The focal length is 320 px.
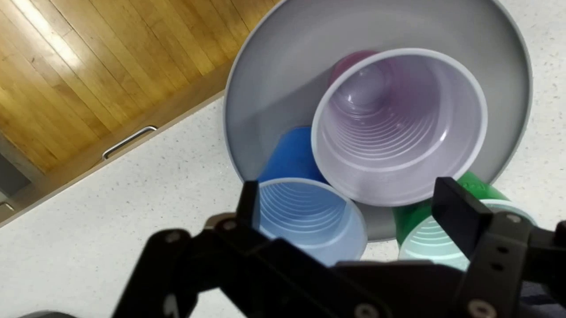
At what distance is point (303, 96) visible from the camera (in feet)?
0.957

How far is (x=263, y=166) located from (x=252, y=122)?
48 millimetres

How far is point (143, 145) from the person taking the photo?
12.93 inches

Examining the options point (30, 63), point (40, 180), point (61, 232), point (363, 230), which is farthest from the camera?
point (40, 180)

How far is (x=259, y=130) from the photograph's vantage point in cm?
30.9

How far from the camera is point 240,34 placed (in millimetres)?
1088

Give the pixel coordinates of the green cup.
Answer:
(435, 238)

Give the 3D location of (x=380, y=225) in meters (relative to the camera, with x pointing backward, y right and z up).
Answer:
(-0.351, 0.103, -0.076)

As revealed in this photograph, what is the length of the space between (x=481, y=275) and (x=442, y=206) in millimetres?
76

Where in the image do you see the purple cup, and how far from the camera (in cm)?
[398,115], 26.3 cm

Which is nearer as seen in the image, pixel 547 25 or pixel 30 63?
pixel 547 25

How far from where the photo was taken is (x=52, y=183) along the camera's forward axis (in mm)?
1231

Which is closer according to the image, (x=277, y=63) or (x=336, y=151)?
(x=336, y=151)

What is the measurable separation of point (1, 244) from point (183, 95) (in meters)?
0.800

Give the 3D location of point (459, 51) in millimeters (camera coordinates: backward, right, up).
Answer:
(-266, 142, 86)

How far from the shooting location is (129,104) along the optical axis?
4.062 feet

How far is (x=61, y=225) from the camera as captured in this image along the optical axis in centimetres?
38.8

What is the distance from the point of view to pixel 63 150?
1351mm

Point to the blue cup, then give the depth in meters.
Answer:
(309,211), 0.281 meters

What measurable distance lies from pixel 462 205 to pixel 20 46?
4.935ft
